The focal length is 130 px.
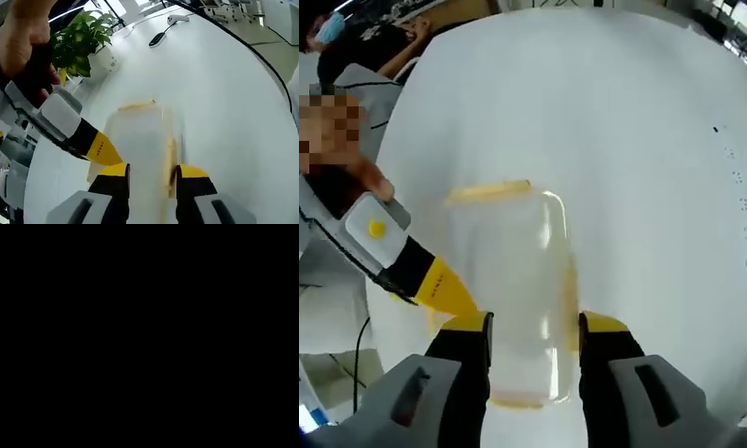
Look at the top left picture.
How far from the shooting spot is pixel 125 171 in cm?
8.9

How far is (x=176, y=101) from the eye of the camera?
246mm

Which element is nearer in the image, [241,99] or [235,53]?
[241,99]

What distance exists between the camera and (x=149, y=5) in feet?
10.198

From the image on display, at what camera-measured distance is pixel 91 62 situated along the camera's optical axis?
427 millimetres

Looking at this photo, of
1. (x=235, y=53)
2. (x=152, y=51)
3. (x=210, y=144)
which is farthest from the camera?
(x=152, y=51)

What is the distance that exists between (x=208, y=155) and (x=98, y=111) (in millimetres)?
332

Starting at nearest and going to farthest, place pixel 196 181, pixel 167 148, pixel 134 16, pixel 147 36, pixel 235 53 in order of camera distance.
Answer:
pixel 196 181 → pixel 167 148 → pixel 235 53 → pixel 147 36 → pixel 134 16

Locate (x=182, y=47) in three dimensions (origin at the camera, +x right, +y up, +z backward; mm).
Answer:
(106, 207, -357)

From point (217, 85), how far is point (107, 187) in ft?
0.801

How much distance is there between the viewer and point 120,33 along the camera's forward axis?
46.06 inches

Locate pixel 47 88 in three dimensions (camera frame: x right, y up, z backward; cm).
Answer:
(-12.3, 2.6, -10.9)

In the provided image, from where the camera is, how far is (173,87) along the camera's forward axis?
273 mm

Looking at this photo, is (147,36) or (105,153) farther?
(147,36)

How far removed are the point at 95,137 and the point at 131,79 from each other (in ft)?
1.026

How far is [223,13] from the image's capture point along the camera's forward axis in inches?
76.51

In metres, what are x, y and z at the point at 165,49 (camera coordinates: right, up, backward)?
(0.056, 0.224, -0.403)

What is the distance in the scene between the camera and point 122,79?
41.6 centimetres

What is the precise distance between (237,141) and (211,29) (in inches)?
16.65

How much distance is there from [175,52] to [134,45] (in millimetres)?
333

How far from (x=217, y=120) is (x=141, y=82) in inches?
9.15

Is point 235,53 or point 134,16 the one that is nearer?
point 235,53

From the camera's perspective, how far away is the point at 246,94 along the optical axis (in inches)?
6.83
